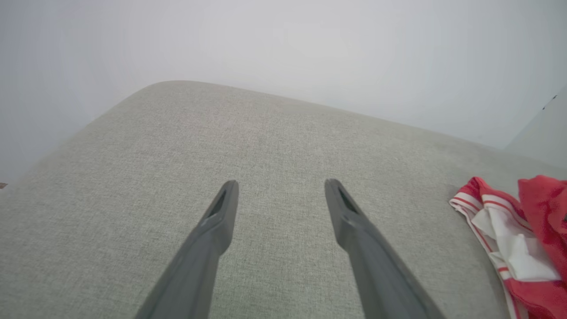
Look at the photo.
| the point at (x=53, y=198) depth (from camera) | 207 millimetres |
| which farther the garment @ (x=522, y=239) or the point at (x=467, y=147) | the point at (x=467, y=147) |
| the point at (x=64, y=233) depth | 182 millimetres |
| true distance the garment @ (x=522, y=239) to the point at (x=174, y=136) | 412 millimetres |
| the point at (x=64, y=233) → the point at (x=258, y=213) length | 172 millimetres |
| the point at (x=174, y=136) camera range | 300 millimetres |
